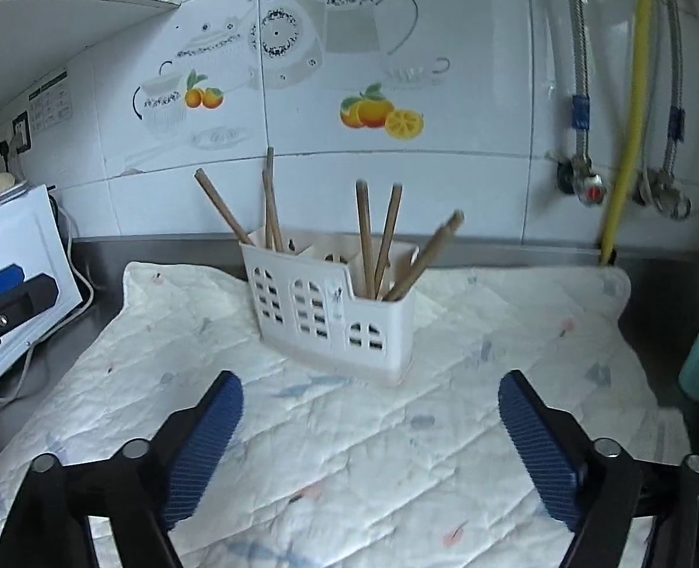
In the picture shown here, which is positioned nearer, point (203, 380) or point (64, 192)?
point (203, 380)

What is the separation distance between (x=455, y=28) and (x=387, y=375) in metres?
0.400

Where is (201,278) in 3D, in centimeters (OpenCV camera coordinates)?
(-22.6, -0.7, 52.3)

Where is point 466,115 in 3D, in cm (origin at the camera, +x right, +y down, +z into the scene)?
(13.4, -19.6, 37.5)

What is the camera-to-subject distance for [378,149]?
0.418 meters

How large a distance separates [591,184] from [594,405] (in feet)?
0.780

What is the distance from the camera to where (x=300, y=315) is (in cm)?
39.4

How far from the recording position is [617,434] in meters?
0.268

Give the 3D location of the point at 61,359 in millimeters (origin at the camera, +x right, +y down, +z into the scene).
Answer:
(-501, 133, 475)

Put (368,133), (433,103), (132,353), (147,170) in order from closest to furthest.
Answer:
1. (433,103)
2. (368,133)
3. (132,353)
4. (147,170)

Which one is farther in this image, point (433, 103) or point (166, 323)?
point (166, 323)

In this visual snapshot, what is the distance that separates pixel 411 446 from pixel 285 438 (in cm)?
12.1

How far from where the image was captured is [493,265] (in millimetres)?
432

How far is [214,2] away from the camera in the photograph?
35.1 cm

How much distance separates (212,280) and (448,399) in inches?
14.55

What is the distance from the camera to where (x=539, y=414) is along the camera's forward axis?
8.1 centimetres

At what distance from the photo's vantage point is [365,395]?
374 millimetres

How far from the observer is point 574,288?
40.7 centimetres

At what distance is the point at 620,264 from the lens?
0.385 metres

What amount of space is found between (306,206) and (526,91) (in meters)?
0.317

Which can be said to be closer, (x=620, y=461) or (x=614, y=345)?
(x=620, y=461)

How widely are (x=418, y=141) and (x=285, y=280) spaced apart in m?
0.223

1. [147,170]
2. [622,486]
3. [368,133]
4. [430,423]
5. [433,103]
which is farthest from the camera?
[147,170]
